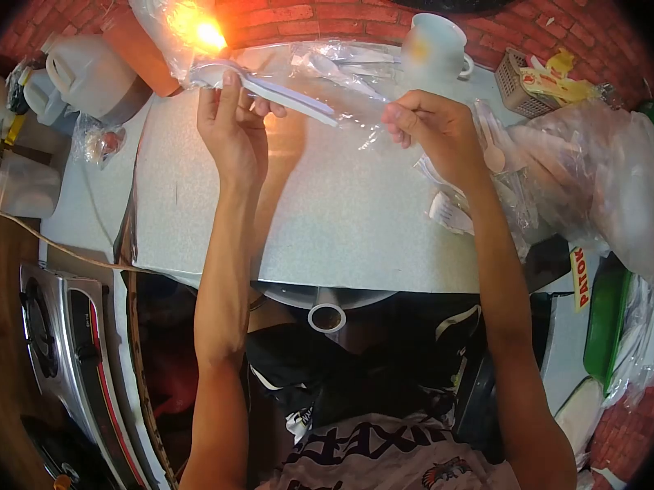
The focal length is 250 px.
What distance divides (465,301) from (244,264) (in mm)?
513

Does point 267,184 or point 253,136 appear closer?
point 253,136

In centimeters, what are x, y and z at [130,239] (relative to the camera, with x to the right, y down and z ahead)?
(-34.0, -1.2, 33.8)

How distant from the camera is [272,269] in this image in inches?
13.24

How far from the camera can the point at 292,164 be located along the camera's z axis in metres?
0.345

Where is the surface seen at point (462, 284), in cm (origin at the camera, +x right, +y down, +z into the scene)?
(20.1, 5.6, 32.9)

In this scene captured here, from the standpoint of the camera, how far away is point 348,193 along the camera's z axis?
338mm

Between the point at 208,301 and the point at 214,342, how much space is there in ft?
0.186

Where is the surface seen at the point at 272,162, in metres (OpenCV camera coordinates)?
(-0.078, -0.120, 0.344)

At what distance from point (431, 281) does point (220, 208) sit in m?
0.290

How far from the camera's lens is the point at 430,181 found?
0.333 m

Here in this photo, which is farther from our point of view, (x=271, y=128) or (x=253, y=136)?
(x=271, y=128)

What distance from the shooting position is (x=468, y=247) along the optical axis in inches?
12.91

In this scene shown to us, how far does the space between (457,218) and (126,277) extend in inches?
21.39

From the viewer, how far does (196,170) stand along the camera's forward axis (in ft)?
1.142

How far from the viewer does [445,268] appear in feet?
1.080

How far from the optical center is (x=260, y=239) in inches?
13.25

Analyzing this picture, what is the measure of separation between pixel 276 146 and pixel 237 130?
0.141m

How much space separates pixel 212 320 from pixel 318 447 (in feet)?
0.722

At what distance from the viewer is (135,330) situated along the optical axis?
341mm
